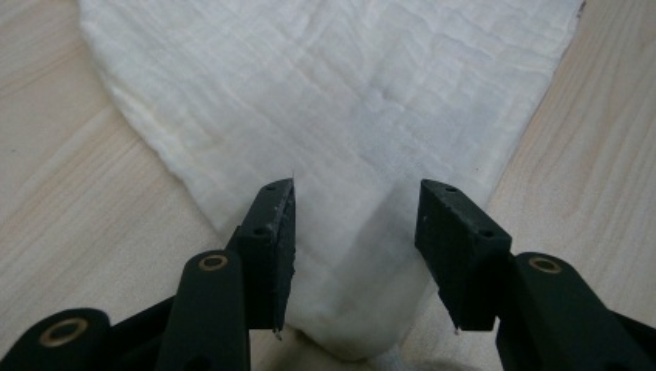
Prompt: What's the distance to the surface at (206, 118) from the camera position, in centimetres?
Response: 12.6 centimetres

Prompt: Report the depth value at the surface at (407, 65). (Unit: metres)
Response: 0.142 metres

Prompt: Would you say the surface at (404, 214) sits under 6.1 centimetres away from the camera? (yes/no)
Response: no

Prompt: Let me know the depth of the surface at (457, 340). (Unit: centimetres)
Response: 10.6 centimetres

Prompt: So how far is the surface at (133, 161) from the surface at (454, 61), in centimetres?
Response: 13.4 centimetres

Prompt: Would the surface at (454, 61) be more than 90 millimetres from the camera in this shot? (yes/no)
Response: yes

